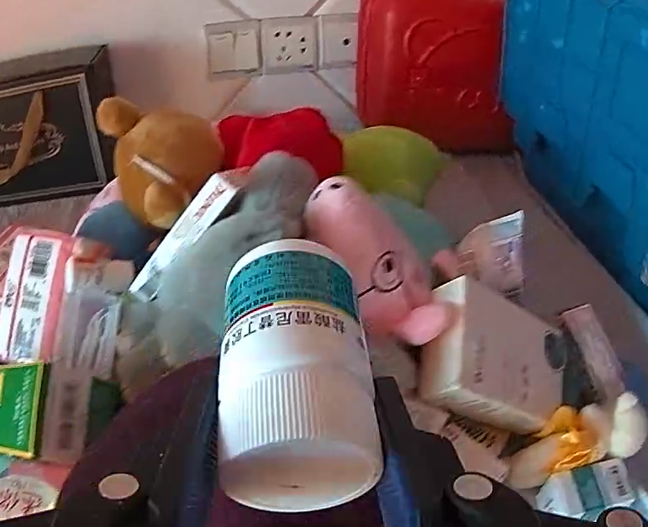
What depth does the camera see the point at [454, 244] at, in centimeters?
40.0 centimeters.
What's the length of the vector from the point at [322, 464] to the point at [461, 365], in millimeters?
212 millimeters.
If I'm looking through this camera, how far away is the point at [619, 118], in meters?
0.394 meters.
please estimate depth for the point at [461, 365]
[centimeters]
28.6 centimeters.
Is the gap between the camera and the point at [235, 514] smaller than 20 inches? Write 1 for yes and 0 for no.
1
